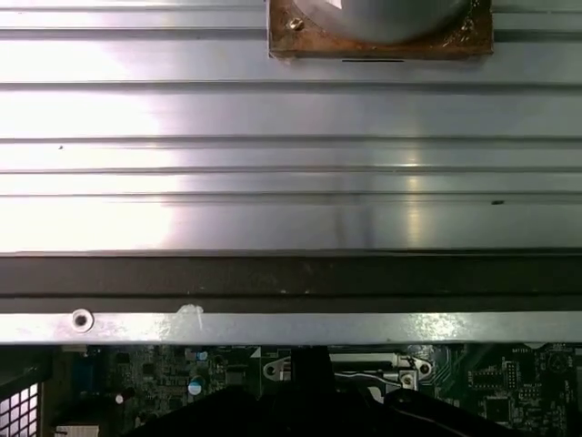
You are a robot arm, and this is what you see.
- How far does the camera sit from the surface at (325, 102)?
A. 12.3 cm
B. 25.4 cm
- B
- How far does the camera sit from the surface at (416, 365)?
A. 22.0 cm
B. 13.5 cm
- A
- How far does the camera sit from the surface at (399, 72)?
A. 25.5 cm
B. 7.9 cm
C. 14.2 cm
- A
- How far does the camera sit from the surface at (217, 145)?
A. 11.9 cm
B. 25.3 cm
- B
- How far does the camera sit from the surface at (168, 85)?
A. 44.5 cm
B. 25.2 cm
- B
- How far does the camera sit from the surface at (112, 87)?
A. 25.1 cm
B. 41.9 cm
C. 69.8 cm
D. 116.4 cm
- A
